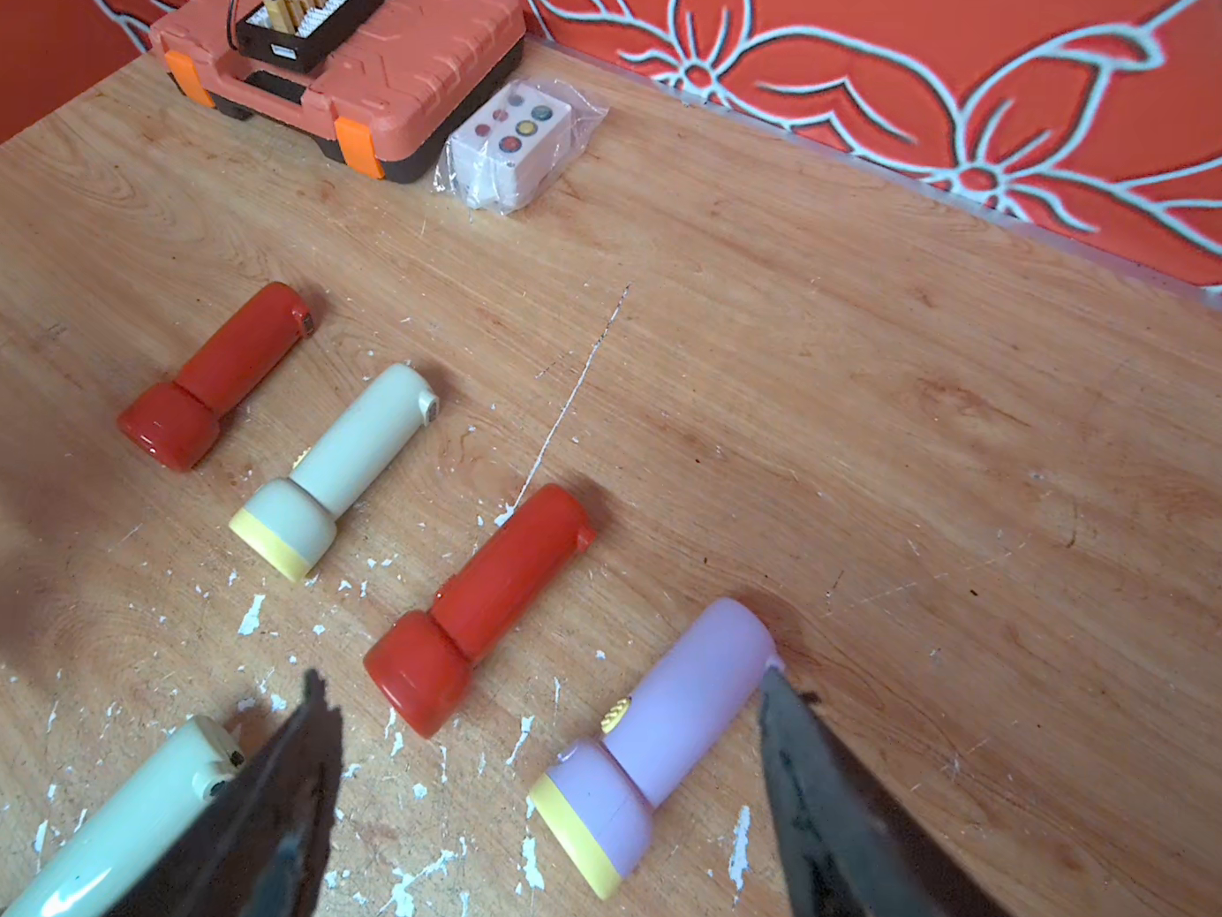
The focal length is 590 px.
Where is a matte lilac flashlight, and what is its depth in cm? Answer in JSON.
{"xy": [597, 795], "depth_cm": 23.4}
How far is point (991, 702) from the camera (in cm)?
28.0
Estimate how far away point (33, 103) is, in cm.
57.1
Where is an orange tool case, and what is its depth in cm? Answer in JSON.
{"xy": [397, 44], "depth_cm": 47.4}
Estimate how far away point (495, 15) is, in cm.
49.4
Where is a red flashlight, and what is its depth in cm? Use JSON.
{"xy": [420, 659], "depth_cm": 26.2}
